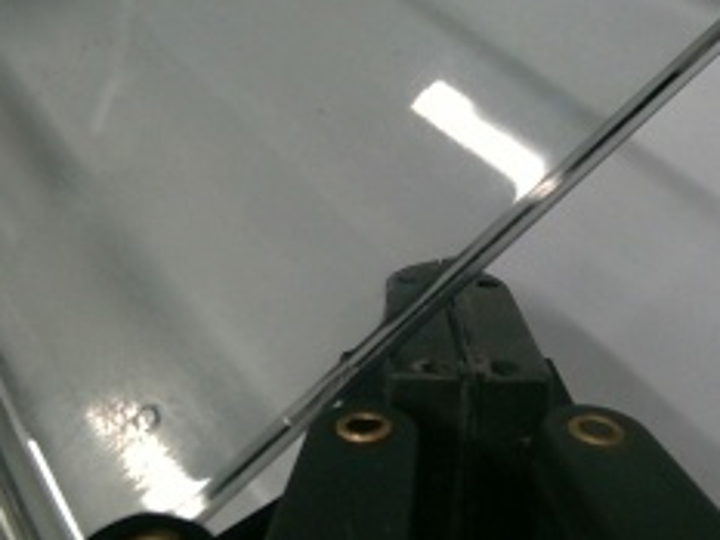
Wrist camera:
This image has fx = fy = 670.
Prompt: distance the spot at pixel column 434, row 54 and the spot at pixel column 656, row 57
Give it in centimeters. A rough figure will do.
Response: 5 centimeters

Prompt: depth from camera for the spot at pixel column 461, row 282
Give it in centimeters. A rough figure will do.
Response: 10 centimeters

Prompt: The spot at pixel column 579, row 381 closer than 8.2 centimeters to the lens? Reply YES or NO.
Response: NO

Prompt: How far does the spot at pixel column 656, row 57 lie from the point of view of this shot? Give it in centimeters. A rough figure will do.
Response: 13 centimeters

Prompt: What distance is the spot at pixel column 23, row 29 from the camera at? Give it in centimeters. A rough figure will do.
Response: 19 centimeters

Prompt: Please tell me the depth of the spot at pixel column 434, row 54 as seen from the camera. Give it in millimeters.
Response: 148 millimeters

